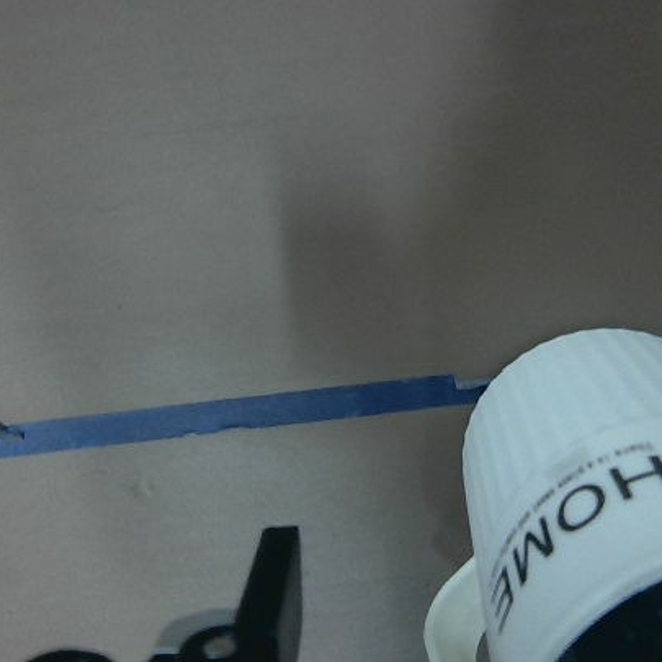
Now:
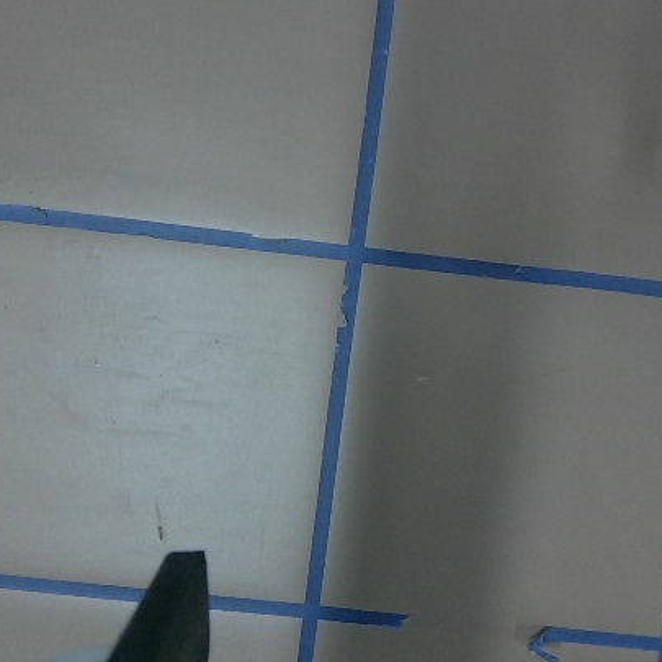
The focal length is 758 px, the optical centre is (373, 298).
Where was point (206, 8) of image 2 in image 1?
out of view
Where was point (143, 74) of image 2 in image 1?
[127, 89]
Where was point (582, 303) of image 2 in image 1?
out of view
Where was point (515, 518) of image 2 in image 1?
out of view
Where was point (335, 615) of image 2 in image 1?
out of view
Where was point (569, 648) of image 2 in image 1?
out of view
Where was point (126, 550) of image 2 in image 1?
out of view
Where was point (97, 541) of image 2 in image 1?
out of view
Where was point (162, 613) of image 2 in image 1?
on the gripper
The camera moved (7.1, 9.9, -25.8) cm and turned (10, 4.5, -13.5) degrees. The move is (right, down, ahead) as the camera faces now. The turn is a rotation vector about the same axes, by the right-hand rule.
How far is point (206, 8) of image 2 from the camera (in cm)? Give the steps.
Same point in image 1: out of view, so can't triangulate
Depth ≈ 44.2 cm
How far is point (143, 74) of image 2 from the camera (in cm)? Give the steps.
Same point in image 1: (127, 89)
Lens distortion: small
Corrected for the turn = (127, 89) rotated by (-10, -4.5, 13.5) degrees = (111, 164)
Parallax in y = 164 − 74 = 90 px
Pixels from centre = 164 − 298 = -134 px
Depth = (focal length × move down − pixels from centre × move ahead) / parallax = (758 × 9.9 − (-134) × (-25.8)) / 90 = (7504.2 − 3457.2) / 90 = 4047 / 90 = 45.0 cm
